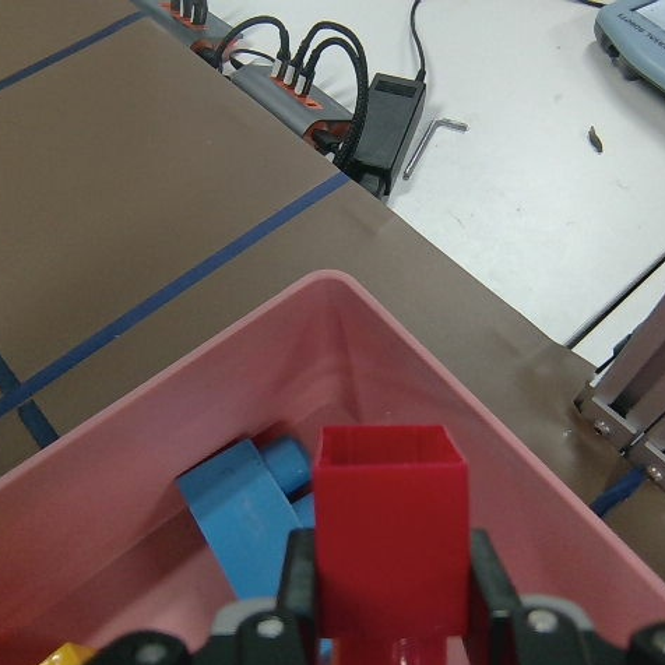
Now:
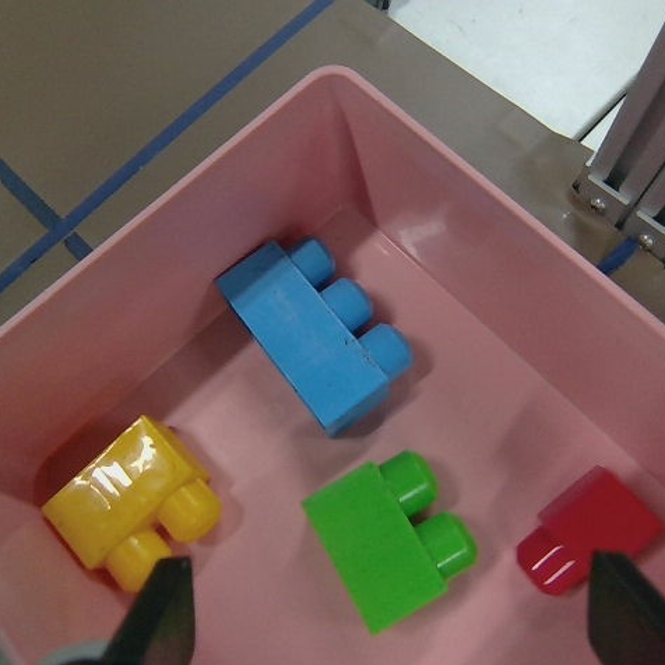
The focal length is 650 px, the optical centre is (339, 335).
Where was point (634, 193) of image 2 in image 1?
[643, 423]
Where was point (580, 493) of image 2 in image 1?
out of view
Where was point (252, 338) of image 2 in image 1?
[206, 548]
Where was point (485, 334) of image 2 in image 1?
hidden
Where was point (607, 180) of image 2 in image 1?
[612, 405]
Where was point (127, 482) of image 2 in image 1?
out of view
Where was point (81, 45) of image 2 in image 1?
[76, 204]
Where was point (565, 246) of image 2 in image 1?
[577, 502]
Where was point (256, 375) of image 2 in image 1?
[209, 590]
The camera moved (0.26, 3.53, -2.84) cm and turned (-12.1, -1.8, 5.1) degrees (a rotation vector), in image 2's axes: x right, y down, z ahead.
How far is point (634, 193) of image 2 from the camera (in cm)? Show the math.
In image 1: (643, 423)
Lens distortion: small
Without the rotation = (643, 423) rotated by (12.1, 1.8, -5.1) degrees = (668, 257)
Parallax in y = 257 - 193 = 64 px
Pixels from centre = 257 - 335 = -78 px
Depth = (focal length × move down - pixels from centre × move ahead) / parallax = (650 × 3.53 - (-78) × (-2.84)) / 64 = (2294.5 - 221.52) / 64 = 2072.98 / 64 = 32.4 cm
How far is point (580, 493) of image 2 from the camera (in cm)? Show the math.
In image 1: out of view, so can't triangulate
Depth by eye ≈ 29.3 cm
